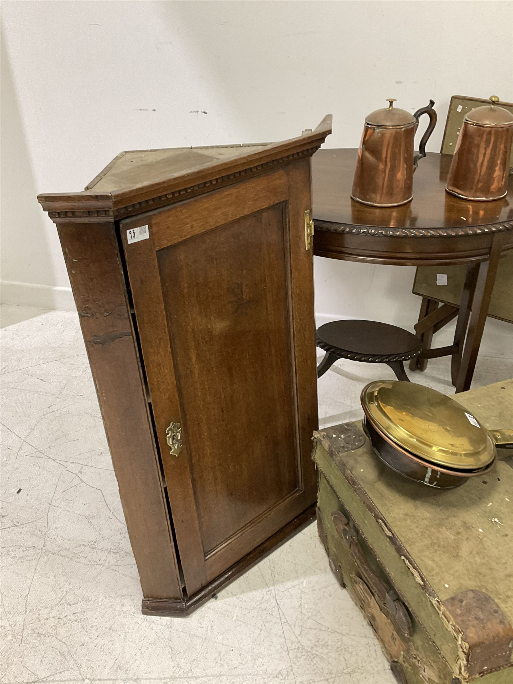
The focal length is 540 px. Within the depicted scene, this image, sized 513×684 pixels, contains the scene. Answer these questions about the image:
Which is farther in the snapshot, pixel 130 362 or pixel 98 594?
pixel 98 594

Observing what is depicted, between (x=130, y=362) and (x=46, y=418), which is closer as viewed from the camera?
(x=130, y=362)

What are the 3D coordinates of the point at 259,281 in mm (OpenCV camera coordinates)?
(6, -134, 1183)

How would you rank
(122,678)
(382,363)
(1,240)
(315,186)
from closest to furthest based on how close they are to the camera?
(122,678)
(315,186)
(382,363)
(1,240)

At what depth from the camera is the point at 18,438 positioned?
6.60 feet

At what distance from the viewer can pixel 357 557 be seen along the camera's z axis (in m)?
1.23

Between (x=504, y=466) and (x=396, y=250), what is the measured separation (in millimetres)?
574

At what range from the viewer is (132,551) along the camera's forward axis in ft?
4.69

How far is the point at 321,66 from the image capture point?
2.01 m

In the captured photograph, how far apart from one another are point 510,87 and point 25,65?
1.93 meters

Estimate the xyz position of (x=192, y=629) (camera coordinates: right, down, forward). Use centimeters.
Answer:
(-16, 73, 136)

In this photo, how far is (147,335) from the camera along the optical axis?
101 cm

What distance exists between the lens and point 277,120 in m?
2.15

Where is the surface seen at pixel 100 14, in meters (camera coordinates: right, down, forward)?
(-0.61, -1.28, 2.10)

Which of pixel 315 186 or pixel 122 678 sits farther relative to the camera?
pixel 315 186

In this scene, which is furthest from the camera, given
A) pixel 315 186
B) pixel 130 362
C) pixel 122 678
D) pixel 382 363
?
pixel 382 363

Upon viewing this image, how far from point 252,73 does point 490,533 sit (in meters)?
1.81

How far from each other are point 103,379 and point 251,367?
0.36 meters

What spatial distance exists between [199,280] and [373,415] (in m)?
0.47

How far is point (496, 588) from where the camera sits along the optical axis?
3.13ft

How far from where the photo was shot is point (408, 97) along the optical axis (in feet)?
6.52

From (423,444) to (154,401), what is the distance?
546 mm

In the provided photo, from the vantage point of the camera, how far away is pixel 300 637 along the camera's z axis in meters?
1.33
